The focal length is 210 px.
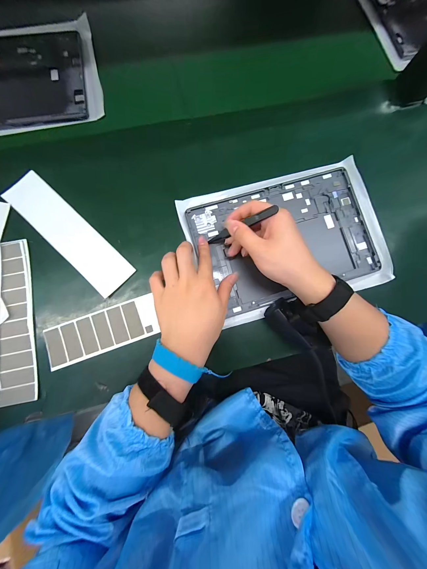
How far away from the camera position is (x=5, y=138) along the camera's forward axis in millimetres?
313

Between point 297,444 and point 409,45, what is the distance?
690 mm

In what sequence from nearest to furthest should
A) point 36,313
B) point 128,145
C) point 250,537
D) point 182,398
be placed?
point 250,537, point 182,398, point 36,313, point 128,145

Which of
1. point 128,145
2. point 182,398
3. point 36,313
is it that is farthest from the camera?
point 128,145

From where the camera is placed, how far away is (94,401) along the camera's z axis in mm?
284

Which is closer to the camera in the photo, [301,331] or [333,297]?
[333,297]

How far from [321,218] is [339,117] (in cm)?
17.4

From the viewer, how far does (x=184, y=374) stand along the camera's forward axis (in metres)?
0.22

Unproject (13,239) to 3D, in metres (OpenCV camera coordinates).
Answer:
(-0.286, -0.064, 0.306)

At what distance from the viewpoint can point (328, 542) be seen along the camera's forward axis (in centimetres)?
16.3

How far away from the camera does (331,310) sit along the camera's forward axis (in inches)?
9.49

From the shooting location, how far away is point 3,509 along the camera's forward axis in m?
0.43

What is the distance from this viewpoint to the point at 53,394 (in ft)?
0.94

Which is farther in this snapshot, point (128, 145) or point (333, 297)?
point (128, 145)

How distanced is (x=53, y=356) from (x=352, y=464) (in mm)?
380

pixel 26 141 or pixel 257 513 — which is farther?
pixel 26 141

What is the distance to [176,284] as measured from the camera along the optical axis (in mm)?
255

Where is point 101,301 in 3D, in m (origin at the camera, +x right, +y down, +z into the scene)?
(-0.157, 0.023, 0.298)

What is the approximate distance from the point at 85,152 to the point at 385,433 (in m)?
0.57

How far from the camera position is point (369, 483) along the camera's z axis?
7.79 inches

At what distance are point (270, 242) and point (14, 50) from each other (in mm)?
518

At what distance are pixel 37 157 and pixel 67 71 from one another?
161 millimetres

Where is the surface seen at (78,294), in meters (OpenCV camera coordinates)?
(-0.189, 0.014, 0.298)
